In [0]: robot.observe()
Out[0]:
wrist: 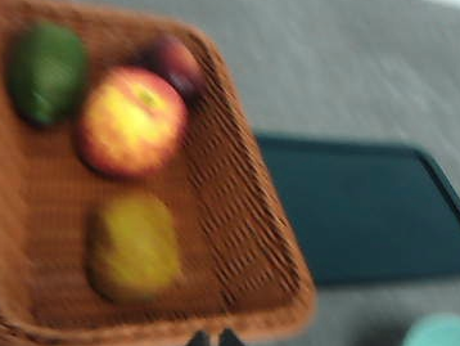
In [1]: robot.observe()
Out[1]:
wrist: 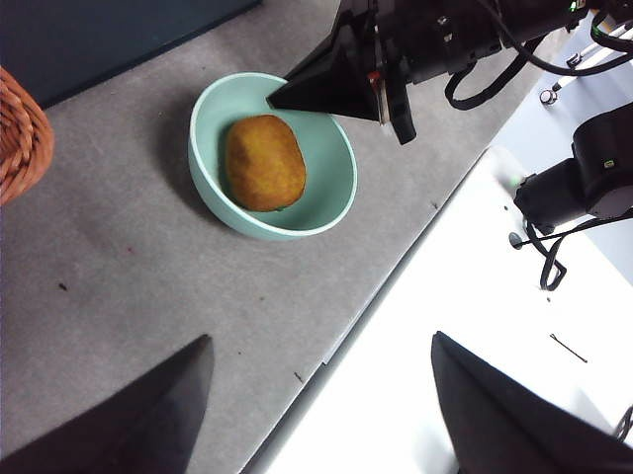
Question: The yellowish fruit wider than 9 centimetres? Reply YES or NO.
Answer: NO.

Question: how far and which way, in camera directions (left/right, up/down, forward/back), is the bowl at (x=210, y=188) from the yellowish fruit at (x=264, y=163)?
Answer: Left by 2.8 centimetres / down by 2.1 centimetres / back by 3.3 centimetres.

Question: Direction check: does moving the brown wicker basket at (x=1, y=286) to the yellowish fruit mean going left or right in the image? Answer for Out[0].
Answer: Right.

